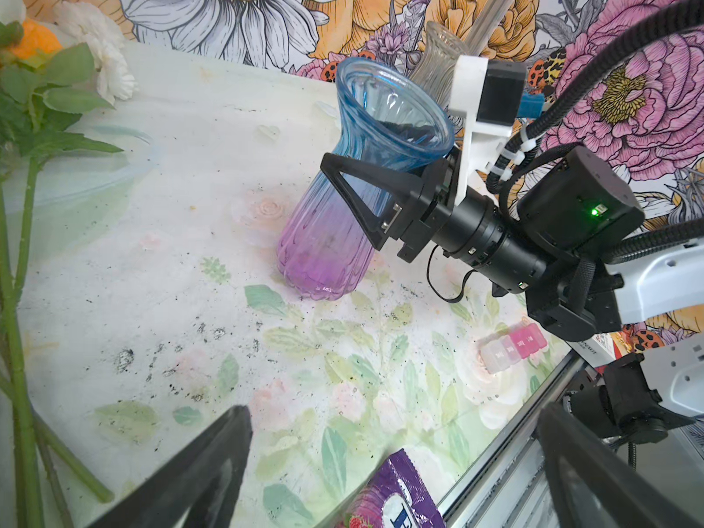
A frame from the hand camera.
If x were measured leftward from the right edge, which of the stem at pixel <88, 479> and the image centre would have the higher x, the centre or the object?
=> The object.
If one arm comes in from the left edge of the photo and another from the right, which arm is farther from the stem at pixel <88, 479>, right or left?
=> Right.
